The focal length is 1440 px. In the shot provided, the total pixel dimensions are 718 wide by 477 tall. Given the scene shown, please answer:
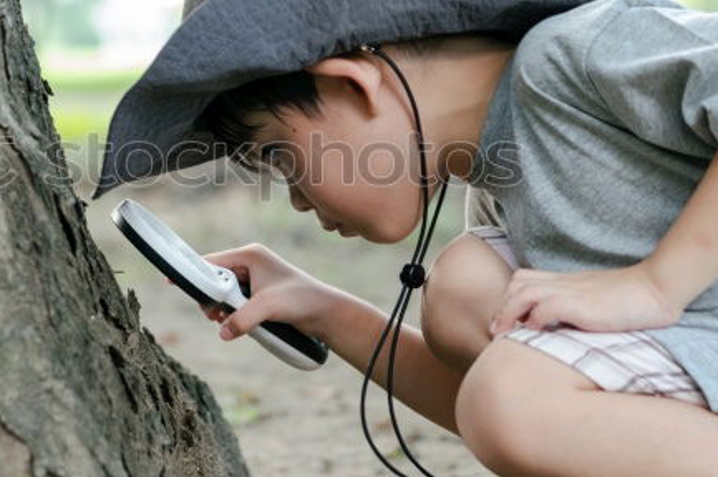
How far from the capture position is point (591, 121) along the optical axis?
6.48 feet

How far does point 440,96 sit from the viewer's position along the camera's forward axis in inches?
83.9

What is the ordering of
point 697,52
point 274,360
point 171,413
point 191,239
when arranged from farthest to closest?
point 191,239 → point 274,360 → point 171,413 → point 697,52

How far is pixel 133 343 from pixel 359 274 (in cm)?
394

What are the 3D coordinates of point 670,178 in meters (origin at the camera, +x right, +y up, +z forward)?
(0.42, 0.08, 2.00)

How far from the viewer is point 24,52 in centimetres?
199

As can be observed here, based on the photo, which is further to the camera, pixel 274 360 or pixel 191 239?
pixel 191 239

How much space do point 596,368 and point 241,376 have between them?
102 inches

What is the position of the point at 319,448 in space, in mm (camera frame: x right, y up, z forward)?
(-98, -504, 3496)

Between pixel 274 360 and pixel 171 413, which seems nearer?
pixel 171 413

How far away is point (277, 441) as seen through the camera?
3579mm

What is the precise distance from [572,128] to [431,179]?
0.27 metres

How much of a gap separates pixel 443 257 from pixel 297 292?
0.28m

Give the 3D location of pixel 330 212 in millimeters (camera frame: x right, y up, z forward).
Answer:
(-43, 39, 2178)

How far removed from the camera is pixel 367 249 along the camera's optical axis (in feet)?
21.9

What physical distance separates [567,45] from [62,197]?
0.72 m

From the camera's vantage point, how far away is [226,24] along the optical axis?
1937 millimetres

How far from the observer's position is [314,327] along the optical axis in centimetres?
245

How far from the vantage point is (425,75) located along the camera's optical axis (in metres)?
2.12

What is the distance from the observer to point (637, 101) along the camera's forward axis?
1.88m

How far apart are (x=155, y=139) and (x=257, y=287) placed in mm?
398

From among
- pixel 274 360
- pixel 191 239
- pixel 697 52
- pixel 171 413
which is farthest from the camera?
pixel 191 239

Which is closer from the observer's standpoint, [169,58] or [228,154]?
[169,58]
